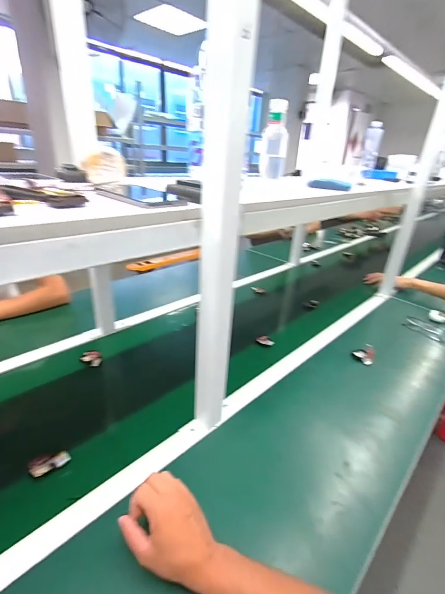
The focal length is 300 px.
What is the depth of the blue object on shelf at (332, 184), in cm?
78.0
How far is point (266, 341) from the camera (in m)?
0.863
